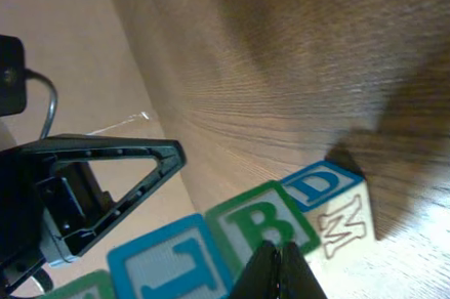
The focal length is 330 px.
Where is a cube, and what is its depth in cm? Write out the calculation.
Pixel: (327, 190)
Endpoints: (317, 163), (349, 263)
Size in pixels = √((349 − 317)² + (263 − 163)²) = 105 px
Actual size ≈ 4.1 cm
Distance from the camera = focal length × actual size ÷ size in pixels = 330 × 4.1 ÷ 105 = 12.9 cm
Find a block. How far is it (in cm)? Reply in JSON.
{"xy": [168, 267], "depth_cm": 9.5}
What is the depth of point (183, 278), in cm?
9.4
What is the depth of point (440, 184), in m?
0.096
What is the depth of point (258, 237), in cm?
10.6
